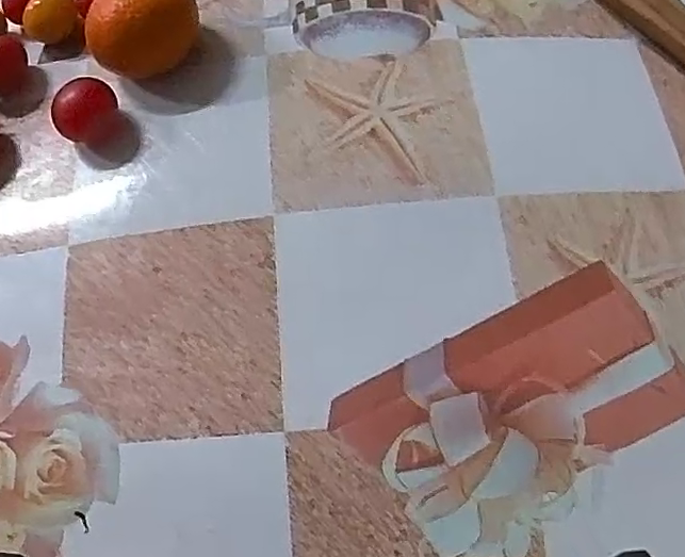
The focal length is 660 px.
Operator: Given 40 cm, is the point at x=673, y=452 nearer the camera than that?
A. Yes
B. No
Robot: A
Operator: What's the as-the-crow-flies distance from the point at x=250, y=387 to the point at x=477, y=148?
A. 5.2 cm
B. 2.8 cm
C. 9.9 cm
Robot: C
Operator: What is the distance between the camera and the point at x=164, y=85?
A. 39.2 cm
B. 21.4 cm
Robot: B
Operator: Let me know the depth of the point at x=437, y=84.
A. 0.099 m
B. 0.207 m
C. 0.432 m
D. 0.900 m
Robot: B
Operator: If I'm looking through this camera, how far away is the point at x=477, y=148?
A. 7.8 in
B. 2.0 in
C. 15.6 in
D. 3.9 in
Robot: A
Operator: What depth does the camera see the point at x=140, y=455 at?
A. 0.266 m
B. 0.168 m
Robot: B
